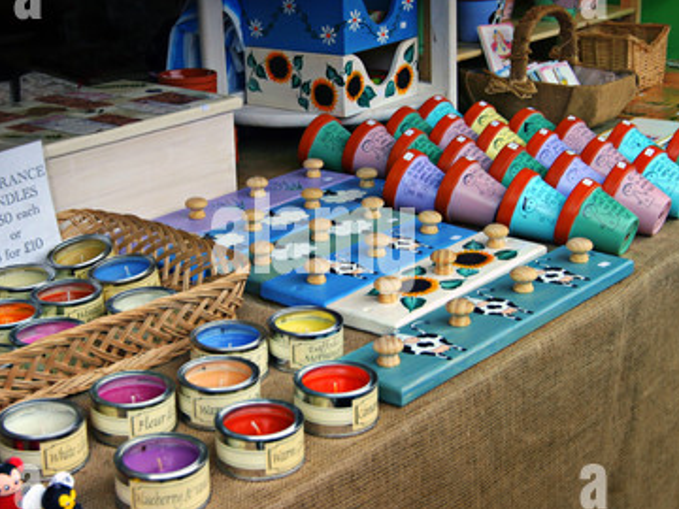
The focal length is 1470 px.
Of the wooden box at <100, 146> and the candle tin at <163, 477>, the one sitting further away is the wooden box.
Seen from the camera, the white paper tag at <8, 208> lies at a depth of 53in.
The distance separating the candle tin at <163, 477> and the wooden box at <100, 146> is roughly 20in.
